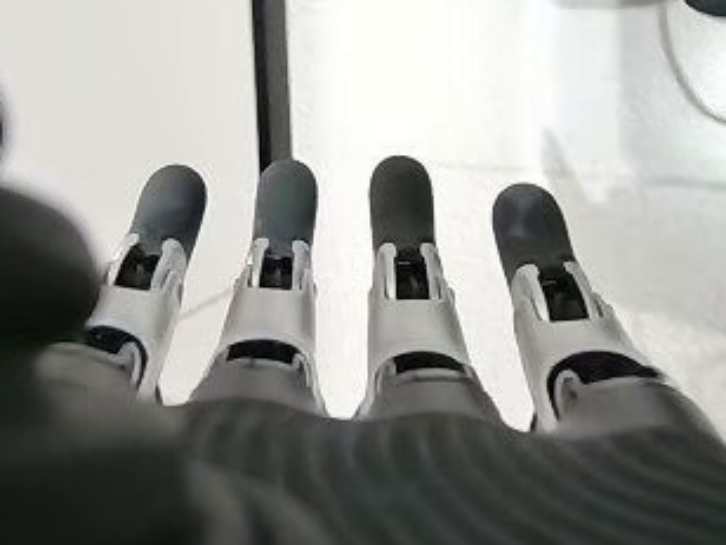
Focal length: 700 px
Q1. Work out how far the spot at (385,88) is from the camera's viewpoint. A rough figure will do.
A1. about 62cm

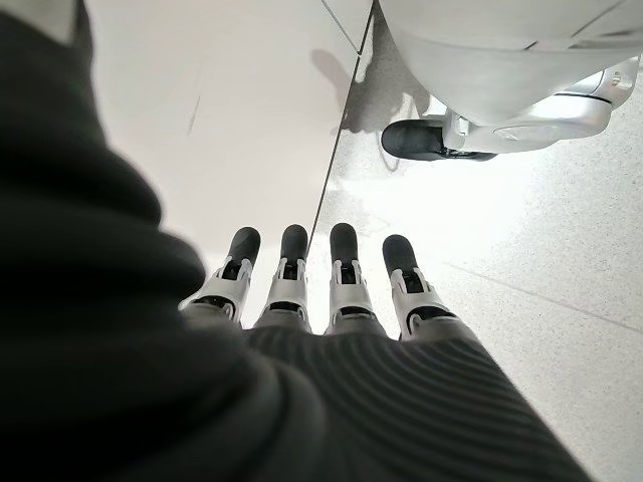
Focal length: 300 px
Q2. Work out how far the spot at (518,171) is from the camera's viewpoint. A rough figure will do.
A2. about 47cm

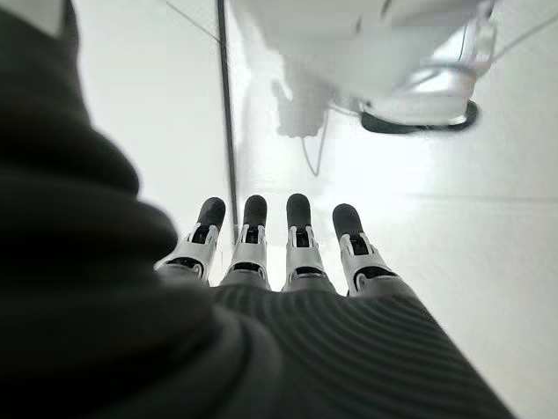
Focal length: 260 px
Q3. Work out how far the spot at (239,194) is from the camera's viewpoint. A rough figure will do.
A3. about 59cm

